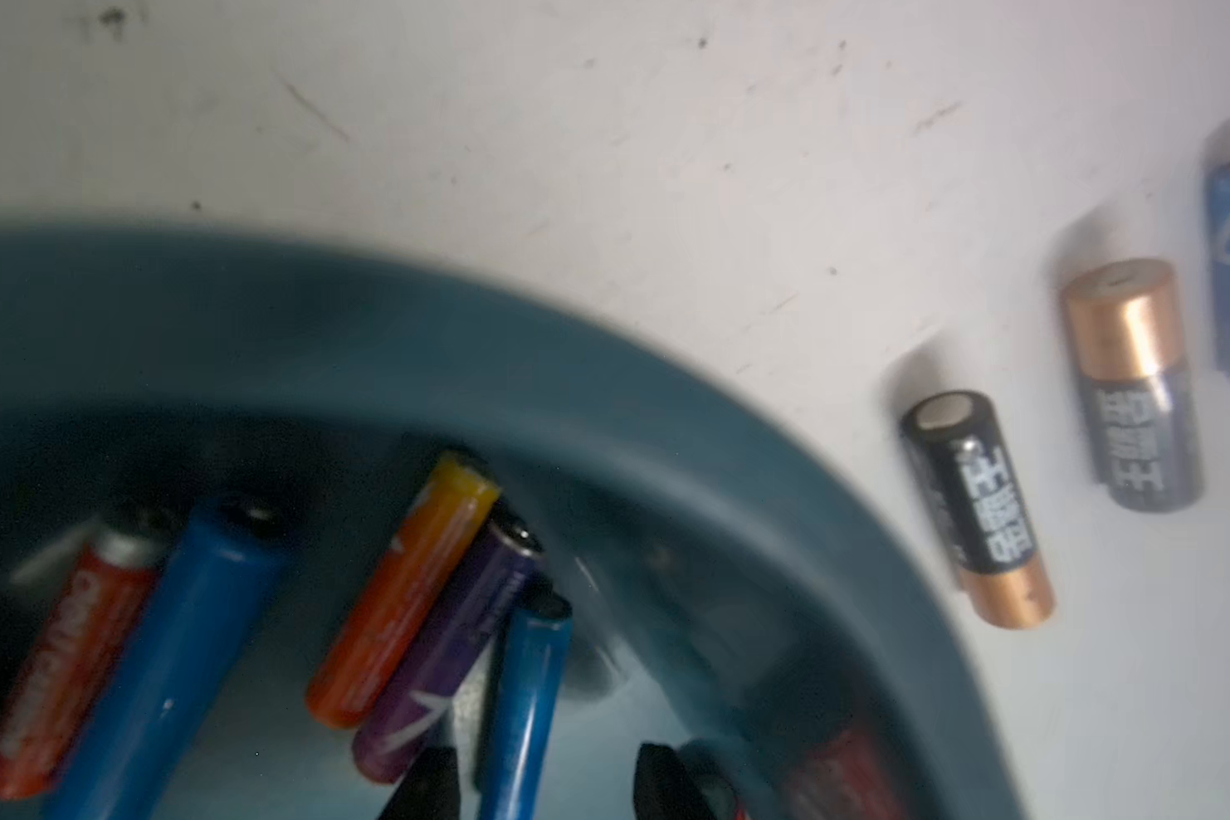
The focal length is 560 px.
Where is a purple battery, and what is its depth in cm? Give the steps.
Pixel: (445, 665)
Edge pixels: (362, 771), (525, 528)
Size in the image = √((525 − 362)² + (771 − 528)²) = 293 px
Physical size ≈ 4.6 cm
Depth = focal length × physical size / size in the image = 560 × 4.6 / 293 = 8.8 cm
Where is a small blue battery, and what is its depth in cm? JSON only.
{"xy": [526, 725], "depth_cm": 9.4}
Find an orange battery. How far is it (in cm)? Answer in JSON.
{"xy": [401, 604], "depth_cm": 8.4}
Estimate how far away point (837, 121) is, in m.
0.086
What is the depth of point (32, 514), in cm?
7.9
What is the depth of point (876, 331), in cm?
9.8
